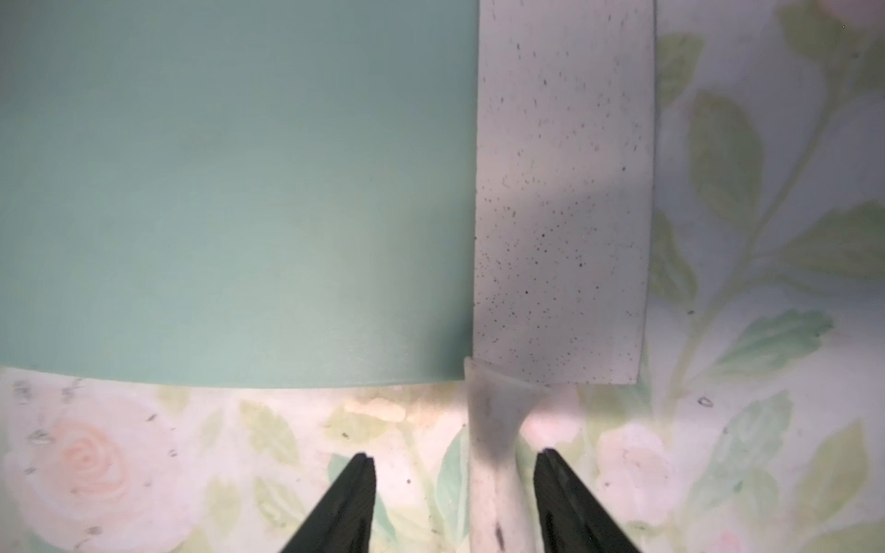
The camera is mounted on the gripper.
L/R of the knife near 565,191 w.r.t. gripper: Right
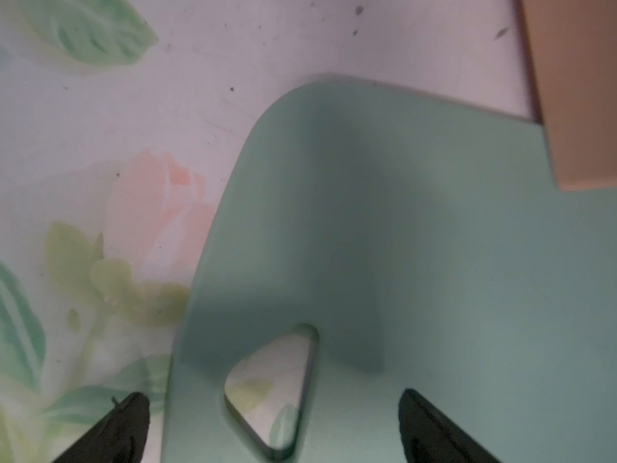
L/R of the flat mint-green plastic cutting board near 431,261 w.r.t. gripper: Right
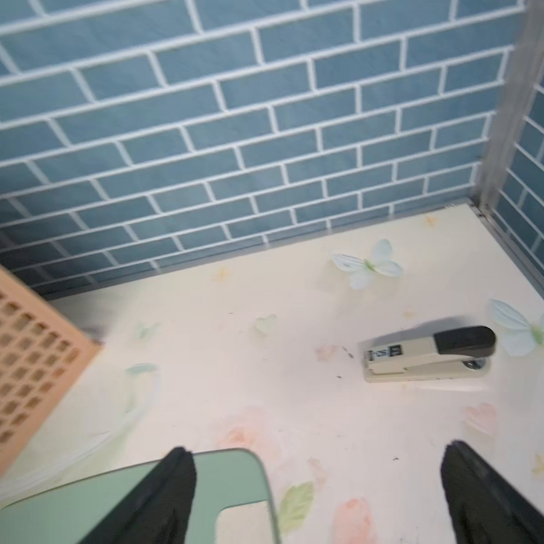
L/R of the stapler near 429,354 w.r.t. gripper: Right
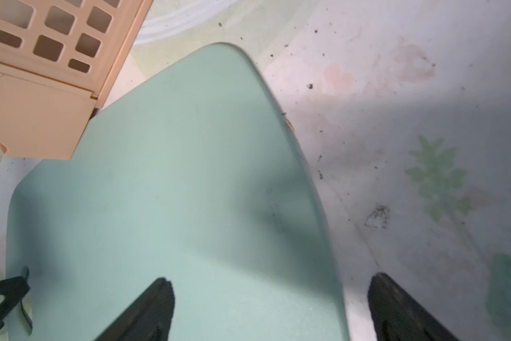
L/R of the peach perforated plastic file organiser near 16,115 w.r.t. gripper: Left
